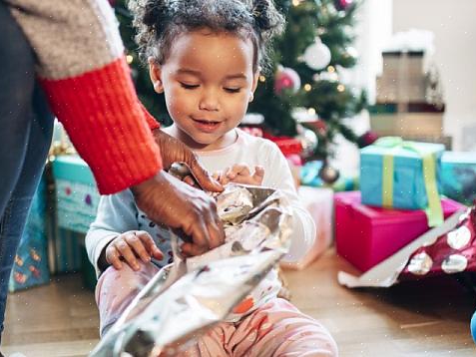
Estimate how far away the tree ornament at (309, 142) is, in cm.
217.6
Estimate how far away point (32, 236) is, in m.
1.628
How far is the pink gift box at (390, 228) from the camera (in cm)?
168.0
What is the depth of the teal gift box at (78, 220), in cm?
165.3
